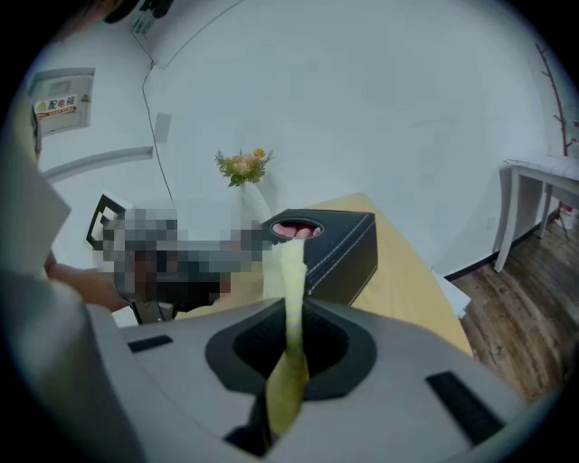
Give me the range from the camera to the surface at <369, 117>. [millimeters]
Approximately 403 millimeters.
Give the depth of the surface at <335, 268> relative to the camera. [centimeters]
Approximately 12.5 centimeters.
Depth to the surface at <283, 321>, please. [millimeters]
Approximately 90 millimeters.
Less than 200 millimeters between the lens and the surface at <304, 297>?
Yes.
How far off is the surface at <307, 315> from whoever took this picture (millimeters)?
Approximately 87 millimeters.
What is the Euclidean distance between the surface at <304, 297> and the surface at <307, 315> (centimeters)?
Approximately 1.4 centimeters.
